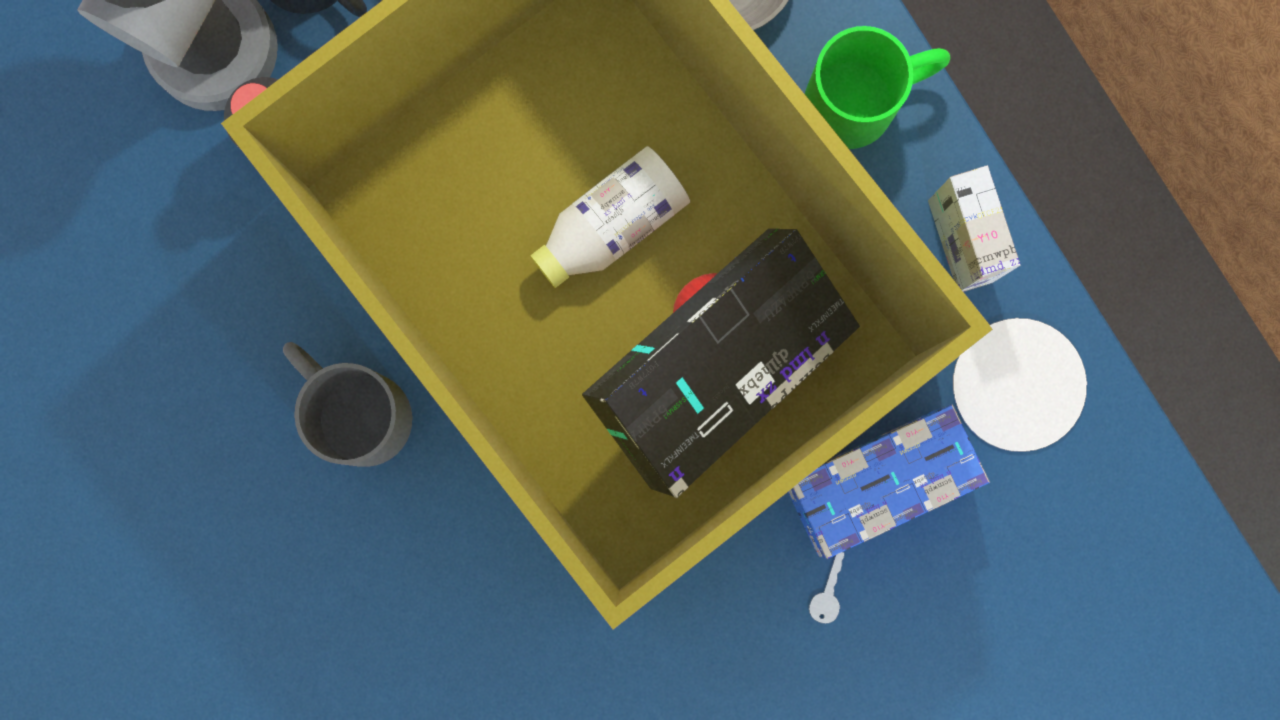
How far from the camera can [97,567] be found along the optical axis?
50.56 inches

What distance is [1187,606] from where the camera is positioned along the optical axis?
128.2 cm

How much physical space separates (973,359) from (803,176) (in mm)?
204

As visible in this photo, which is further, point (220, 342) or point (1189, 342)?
point (1189, 342)

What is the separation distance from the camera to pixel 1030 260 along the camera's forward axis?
1303mm

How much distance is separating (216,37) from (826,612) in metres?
0.60

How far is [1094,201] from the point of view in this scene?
6.665 feet

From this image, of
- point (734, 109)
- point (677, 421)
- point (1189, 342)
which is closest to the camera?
point (677, 421)

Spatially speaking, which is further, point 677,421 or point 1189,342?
point 1189,342

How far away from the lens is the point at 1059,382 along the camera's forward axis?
1291 millimetres

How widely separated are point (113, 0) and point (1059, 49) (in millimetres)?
1262

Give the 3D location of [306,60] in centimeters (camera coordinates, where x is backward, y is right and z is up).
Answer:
(-109.1, -21.0, 18.9)

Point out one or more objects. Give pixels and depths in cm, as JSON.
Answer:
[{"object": "key", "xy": [827, 598], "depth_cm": 127.9}, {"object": "box", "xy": [973, 229], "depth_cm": 120.7}]

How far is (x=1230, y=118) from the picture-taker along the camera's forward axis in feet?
5.82

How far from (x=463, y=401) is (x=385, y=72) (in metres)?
0.23

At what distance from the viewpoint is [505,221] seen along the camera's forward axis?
4.272 ft

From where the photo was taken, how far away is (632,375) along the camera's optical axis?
3.797 ft

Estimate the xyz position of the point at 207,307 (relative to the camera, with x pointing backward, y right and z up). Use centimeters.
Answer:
(-130.0, -32.4, 3.9)
